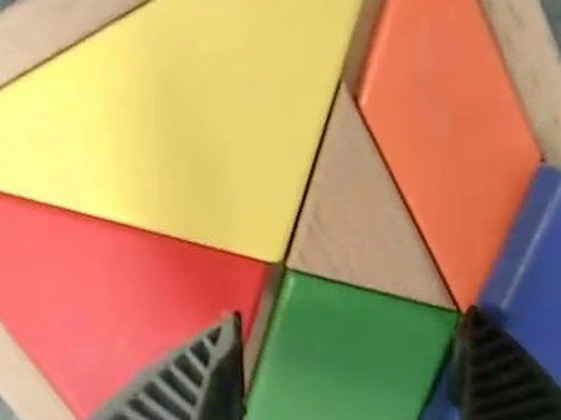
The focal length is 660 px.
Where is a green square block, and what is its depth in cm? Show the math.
Location: (351, 380)
Edges: (264, 348), (430, 389)
Size in the image = sqrt((430 - 264)**2 + (389 - 348)**2) = 171 px
Actual size ~ 3.2 cm
Depth = focal length * actual size / size in the image = 660 * 3.2 / 171 = 12.4 cm
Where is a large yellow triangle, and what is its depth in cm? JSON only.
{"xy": [161, 111], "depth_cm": 10.8}
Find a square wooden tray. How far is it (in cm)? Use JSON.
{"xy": [526, 39], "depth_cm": 10.5}
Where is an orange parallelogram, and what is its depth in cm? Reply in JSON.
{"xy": [442, 111], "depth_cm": 10.9}
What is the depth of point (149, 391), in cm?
10.0
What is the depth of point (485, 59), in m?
0.107
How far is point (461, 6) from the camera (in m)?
0.104
